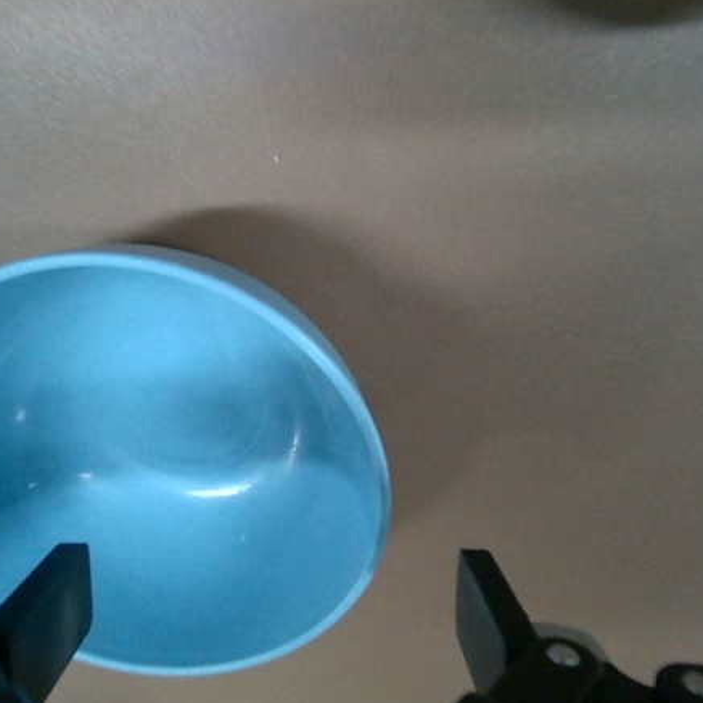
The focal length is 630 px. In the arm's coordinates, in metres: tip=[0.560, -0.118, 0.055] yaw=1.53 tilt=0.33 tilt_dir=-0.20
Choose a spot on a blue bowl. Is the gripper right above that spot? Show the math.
Blue bowl: at (116, 452)
Spot straight below the gripper: (288, 489)
Gap right in the image ≈ -0.058 m
Gap up in the image ≈ 0.007 m
Image right, in the arm's axes = (cos(yaw), sin(yaw)) = (cos(1.53), sin(1.53)) = (0.041, 0.999)
Image up, in the arm's axes = (-sin(yaw), cos(yaw)) = (-0.999, 0.041)
Move = gap right × image right + gap up × image up = -0.058 × (0.041, 0.999) + 0.007 × (-0.999, 0.041) = (-0.009, -0.058) m
Target = tip + move = (0.560, -0.118) + (-0.009, -0.058) = (0.551, -0.176) m
Distance to move = √((-0.009)² + (-0.058)²) = 0.059 m
Lined up (within 0.02 m)? 0.059 ≥ 0.02, so no
